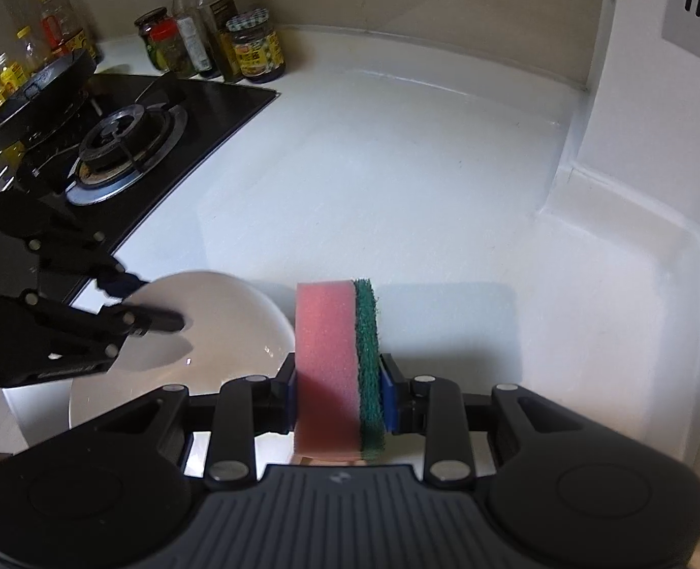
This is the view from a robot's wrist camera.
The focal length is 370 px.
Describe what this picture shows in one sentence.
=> A black gripper holds a pink and green sponge over a white kitchen counter, next to a white dish and a black gas hob with jars and bottles behind it.
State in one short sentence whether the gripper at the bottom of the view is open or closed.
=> The gripper is closed around an object, with its jaws held apart by it.
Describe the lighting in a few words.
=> Dim indoor light with soft shadows.
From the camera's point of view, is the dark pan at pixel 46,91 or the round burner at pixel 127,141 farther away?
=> The dark pan
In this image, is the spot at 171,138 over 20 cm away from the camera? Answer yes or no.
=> Yes
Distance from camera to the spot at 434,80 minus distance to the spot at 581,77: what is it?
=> 10 cm
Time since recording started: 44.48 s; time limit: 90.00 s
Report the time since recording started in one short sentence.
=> The time since recording started is 44.48 s.
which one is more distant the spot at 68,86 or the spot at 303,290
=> The spot at 68,86
